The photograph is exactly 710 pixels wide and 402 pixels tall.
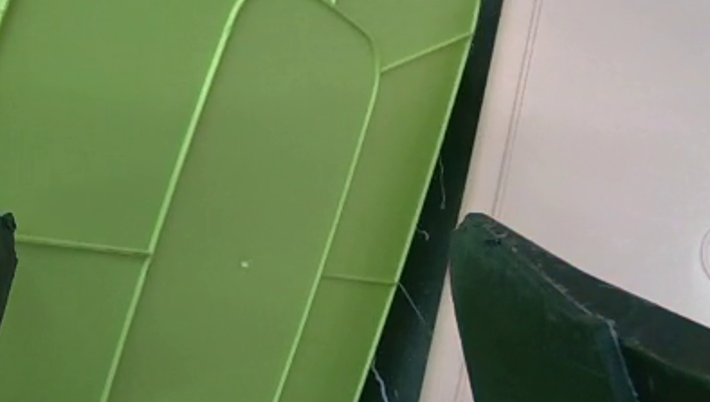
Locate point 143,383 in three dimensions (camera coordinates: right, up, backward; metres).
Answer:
(-0.055, -0.047, -0.200)

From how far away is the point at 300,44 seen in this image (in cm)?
21.5

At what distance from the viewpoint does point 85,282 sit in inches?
6.80

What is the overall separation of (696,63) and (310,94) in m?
0.150

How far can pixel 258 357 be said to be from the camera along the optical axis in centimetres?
24.5

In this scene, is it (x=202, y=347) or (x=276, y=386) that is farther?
(x=276, y=386)

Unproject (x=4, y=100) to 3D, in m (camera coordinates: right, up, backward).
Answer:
(-0.066, 0.019, -0.140)

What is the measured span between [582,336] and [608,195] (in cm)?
20.8

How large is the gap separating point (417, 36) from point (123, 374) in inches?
5.88

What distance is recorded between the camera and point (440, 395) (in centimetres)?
29.4

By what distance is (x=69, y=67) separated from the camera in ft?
0.494

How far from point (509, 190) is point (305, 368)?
0.101 meters

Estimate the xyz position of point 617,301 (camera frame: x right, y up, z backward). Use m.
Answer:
(0.033, -0.012, -0.104)

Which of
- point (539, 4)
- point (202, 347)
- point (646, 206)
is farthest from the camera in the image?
point (539, 4)

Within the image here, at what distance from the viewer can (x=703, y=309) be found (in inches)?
10.85

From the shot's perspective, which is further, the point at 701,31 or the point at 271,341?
the point at 701,31

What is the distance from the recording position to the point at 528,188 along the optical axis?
0.980 ft

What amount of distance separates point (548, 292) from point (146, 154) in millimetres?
105

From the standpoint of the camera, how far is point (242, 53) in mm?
194

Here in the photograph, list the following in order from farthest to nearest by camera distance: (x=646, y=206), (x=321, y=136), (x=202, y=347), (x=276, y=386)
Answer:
(x=646, y=206)
(x=276, y=386)
(x=321, y=136)
(x=202, y=347)

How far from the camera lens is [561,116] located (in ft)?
0.984

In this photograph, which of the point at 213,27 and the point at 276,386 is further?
the point at 276,386
